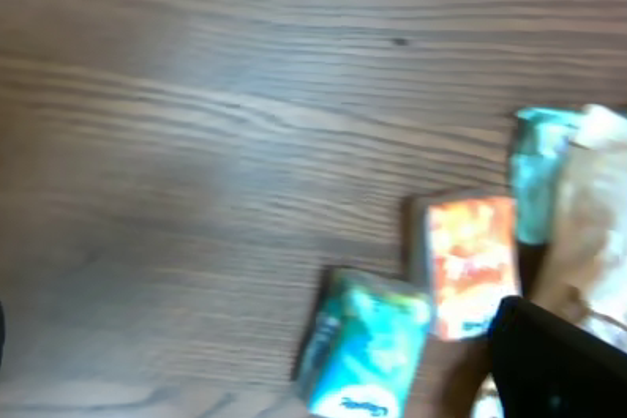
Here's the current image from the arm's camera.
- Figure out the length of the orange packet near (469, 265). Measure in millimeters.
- 76 millimeters
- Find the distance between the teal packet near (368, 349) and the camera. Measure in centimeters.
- 25.6 centimeters
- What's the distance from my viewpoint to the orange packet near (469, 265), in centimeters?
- 27.2 centimeters
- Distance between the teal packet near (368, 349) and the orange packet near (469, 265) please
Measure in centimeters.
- 7.1 centimeters
